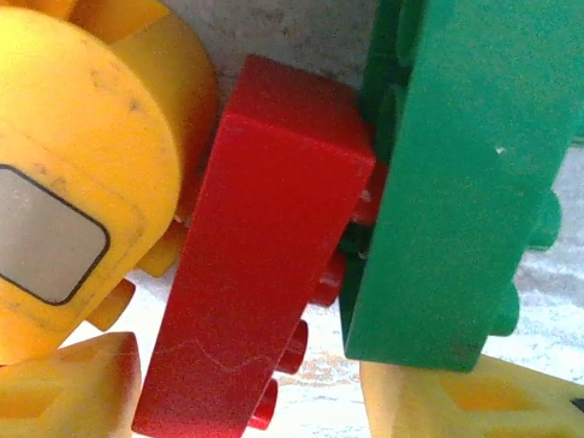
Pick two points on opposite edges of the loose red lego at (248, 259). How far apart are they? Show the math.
Actual size ≈ 1.9 cm
Opposite edges: (186, 241), (318, 281)
Size in the image = √((318 - 186)² + (281 - 241)²) = 138 px
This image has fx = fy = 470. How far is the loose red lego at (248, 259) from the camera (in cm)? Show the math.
Depth = focal length × actual size / size in the image = 470 × 1.9 / 138 = 6.5 cm
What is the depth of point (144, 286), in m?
0.109
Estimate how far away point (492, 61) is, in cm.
4.9
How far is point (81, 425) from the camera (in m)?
0.064
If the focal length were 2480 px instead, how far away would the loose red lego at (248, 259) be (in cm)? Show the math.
Depth = focal length × actual size / size in the image = 2480 × 1.9 / 138 = 34.1 cm
